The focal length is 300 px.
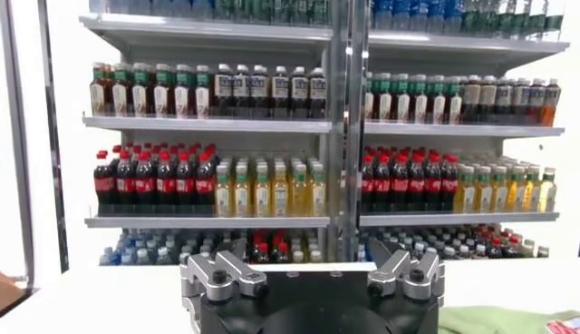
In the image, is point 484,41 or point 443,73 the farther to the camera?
point 443,73

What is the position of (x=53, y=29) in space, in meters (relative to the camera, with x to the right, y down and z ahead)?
(-1.208, -0.708, 1.490)

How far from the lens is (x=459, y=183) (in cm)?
123.8

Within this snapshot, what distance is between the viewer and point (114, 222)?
1.071 metres

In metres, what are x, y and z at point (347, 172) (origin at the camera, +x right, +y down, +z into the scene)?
(0.190, 0.011, 1.035)

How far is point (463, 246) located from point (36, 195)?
2197mm

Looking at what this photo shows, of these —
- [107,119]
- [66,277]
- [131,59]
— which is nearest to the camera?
[66,277]

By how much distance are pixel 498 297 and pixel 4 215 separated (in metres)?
2.276

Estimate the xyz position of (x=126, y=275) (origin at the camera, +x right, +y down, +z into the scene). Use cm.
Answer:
(-30.9, 19.5, 54.8)

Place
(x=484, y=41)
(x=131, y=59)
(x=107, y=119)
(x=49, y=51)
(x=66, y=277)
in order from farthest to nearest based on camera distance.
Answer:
(x=131, y=59)
(x=484, y=41)
(x=107, y=119)
(x=49, y=51)
(x=66, y=277)

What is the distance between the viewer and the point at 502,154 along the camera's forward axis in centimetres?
158.9

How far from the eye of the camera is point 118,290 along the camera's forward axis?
0.501 m

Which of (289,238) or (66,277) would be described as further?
(289,238)

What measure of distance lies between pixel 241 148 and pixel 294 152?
25.1cm

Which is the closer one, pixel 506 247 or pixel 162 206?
pixel 162 206

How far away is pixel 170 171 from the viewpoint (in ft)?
3.571

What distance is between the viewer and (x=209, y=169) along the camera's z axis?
1.102 metres

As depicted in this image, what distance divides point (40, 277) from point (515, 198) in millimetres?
2516

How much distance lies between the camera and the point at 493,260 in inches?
25.30

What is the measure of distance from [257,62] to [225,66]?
338 millimetres

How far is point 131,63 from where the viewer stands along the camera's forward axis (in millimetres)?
1356

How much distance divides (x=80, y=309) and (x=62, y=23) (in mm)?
1632

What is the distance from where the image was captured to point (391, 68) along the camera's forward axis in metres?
1.424
